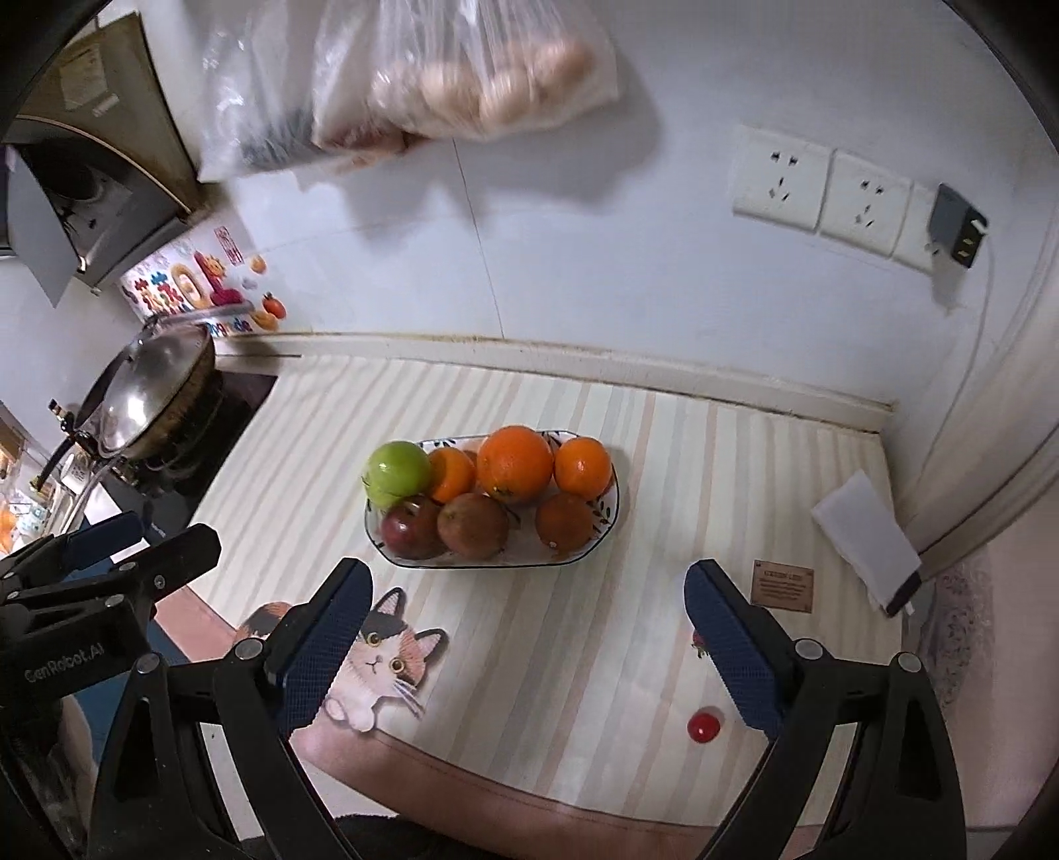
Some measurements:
1. If I put my fingers on the right side of the brown card at pixel (781, 586), from the camera's view, are they between the brown card at pixel (781, 586) and the large orange at pixel (516, 461)?
A: no
B: yes
A
2. If the image were rotated by 180 degrees, would the large orange at pixel (516, 461) lie to the right or left of the brown card at pixel (781, 586)?
A: left
B: right
B
